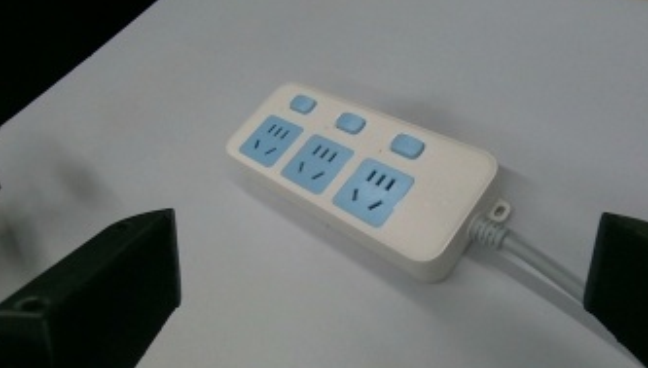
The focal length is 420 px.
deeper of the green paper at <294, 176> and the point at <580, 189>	No green paper visible
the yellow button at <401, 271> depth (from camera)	Not in view
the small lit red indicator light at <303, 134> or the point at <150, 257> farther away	Small lit red indicator light not visible
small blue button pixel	<351, 121>
